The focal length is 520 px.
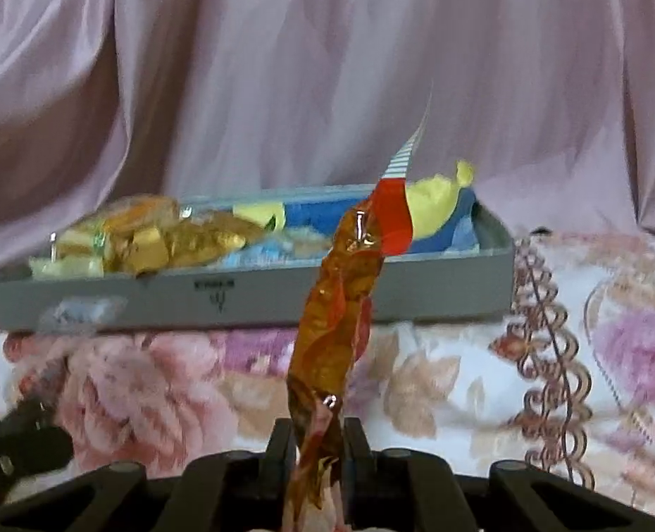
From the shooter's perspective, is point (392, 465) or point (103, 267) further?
point (103, 267)

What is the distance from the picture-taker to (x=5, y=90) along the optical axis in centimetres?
37.7

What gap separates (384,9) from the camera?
1.556 feet

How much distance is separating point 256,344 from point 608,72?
528mm

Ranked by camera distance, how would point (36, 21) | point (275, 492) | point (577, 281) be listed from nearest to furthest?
point (275, 492), point (577, 281), point (36, 21)

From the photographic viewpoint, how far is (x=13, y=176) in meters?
0.45

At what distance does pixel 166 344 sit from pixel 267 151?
0.996 ft

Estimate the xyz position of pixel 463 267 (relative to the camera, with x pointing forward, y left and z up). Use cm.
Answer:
(27.3, -7.2, 0.0)

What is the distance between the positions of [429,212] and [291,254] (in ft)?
0.63

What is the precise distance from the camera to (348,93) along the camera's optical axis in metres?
0.52

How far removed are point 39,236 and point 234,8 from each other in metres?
0.32

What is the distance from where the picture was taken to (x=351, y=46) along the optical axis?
19.54 inches

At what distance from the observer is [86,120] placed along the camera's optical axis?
1.561 ft

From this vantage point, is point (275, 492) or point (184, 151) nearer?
point (275, 492)

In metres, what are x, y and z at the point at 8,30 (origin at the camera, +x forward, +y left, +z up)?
(0.442, 0.336, 0.260)

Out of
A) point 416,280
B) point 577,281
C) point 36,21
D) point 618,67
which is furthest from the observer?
point 618,67

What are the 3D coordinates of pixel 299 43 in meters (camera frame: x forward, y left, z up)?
(0.510, 0.028, 0.233)

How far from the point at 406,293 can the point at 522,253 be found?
138 mm

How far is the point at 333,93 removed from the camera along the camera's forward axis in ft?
1.71

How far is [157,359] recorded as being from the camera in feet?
0.99

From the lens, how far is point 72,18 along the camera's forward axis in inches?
16.89

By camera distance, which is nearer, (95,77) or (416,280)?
(416,280)

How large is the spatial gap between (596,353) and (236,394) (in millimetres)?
205
